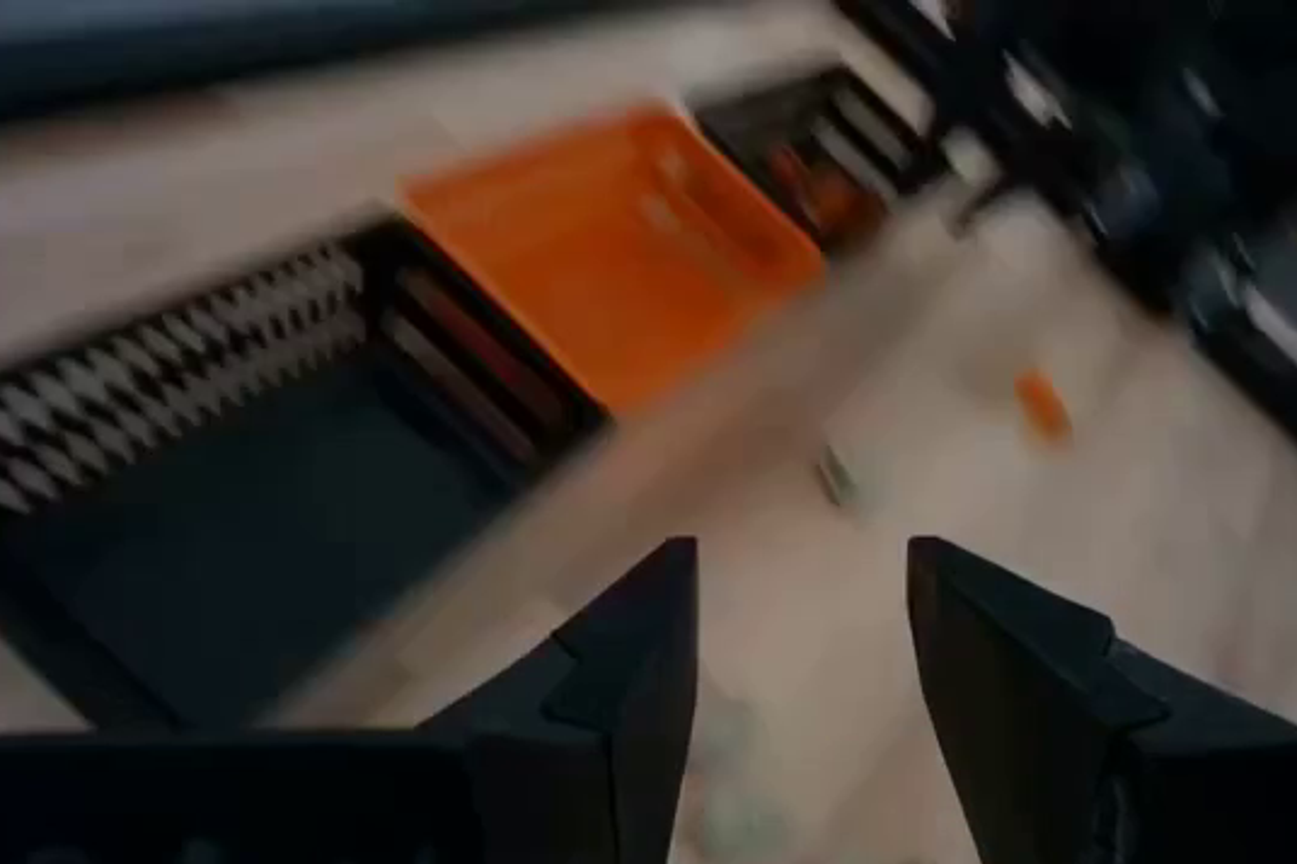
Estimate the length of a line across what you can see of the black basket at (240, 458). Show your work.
True size ≈ 11.1 cm
Opposite edges: (131, 320), (381, 613)
Apparent size = √((381 − 131)² + (613 − 320)²) = 385 px
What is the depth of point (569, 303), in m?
0.357
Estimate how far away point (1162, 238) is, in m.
0.607
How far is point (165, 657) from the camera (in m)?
0.222
